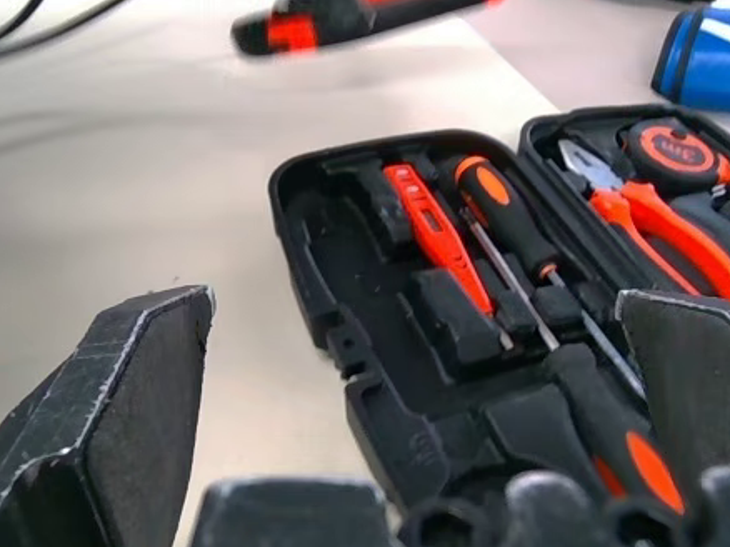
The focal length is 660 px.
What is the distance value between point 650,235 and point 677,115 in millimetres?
117

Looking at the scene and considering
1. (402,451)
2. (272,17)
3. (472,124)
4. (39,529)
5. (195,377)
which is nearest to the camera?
(39,529)

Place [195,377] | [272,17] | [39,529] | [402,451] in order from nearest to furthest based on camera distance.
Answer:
[39,529] → [195,377] → [402,451] → [272,17]

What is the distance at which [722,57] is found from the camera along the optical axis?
0.424 m

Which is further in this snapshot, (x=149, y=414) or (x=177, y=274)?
(x=177, y=274)

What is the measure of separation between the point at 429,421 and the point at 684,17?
35.8 cm

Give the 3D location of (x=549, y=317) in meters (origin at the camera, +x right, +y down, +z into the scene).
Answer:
(0.079, 0.019, 0.283)

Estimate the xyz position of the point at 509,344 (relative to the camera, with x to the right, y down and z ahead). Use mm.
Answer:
(61, 30, 277)

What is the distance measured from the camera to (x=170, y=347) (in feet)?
0.269

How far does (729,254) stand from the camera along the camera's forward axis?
0.320m

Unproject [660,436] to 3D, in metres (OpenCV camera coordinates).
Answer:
(0.041, 0.023, 0.090)

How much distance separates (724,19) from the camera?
43.3 cm

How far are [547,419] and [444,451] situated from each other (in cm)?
4.2

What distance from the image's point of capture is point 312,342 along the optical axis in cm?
28.7

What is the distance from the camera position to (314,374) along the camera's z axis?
0.902ft

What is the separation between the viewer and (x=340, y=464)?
24.8 centimetres

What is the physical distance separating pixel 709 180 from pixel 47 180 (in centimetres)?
35.5

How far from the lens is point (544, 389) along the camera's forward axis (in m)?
0.255

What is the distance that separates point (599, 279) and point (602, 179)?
0.080m

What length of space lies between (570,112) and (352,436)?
24.3 cm

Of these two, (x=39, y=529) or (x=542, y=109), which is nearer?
(x=39, y=529)

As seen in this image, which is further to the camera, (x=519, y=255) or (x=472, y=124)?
(x=472, y=124)

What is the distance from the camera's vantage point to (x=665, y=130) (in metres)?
0.392
